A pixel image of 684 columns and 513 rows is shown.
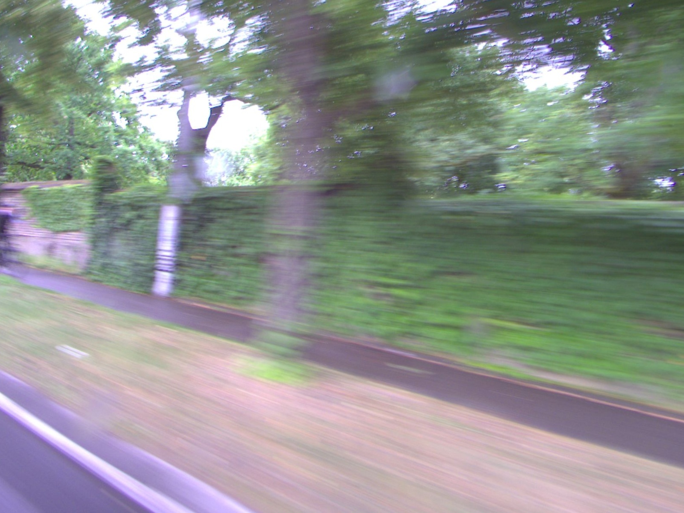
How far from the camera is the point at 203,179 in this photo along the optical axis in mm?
12499

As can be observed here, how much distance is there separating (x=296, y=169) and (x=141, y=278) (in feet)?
23.2

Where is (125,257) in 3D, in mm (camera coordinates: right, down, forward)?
(-5508, 22, 10705)

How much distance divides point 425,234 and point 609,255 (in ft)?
8.41

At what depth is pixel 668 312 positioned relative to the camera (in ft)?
17.5

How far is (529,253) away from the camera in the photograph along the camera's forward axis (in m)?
6.16

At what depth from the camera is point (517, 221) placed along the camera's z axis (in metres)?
6.20

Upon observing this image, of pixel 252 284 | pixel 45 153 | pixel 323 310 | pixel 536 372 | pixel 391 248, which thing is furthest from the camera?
pixel 45 153

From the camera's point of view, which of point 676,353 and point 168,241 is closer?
point 676,353

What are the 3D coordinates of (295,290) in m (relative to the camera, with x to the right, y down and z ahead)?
(-0.47, 0.33, 4.24)

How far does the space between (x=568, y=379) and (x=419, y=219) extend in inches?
124

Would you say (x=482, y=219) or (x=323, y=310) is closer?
(x=482, y=219)

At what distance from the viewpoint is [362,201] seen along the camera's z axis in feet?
24.6

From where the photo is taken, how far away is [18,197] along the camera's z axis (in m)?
14.4

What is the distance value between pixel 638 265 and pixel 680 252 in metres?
0.49

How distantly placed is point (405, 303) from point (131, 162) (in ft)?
95.2

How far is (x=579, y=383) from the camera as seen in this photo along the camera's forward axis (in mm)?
5796

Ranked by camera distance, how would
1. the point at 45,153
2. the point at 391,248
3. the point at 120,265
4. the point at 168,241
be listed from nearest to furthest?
the point at 391,248, the point at 168,241, the point at 120,265, the point at 45,153

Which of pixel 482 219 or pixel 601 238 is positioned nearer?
pixel 601 238

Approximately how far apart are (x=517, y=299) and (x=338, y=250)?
3116mm

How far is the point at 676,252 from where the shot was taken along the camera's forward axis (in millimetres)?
5337

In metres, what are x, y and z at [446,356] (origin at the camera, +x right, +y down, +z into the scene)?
(1.67, 1.54, 6.73)

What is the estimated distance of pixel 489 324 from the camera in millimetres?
6468
